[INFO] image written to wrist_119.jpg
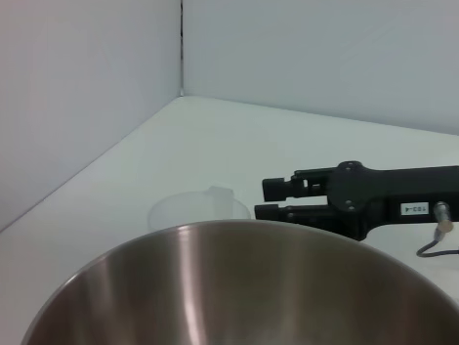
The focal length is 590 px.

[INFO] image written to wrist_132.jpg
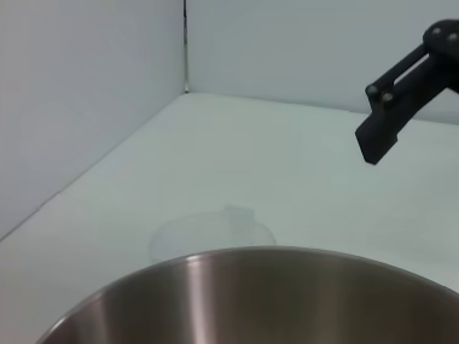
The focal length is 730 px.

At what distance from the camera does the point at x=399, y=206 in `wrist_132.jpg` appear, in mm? 600
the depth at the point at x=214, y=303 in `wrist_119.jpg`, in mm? 388
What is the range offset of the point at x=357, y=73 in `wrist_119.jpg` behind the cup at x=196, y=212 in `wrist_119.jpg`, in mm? 182
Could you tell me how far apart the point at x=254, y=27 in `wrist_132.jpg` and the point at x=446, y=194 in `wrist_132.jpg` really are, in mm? 281
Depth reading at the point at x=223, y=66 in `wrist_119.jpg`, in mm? 797
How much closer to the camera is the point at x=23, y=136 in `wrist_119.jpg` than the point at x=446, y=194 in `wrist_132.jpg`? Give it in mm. 104
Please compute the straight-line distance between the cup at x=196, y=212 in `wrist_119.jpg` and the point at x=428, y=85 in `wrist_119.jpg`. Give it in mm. 339
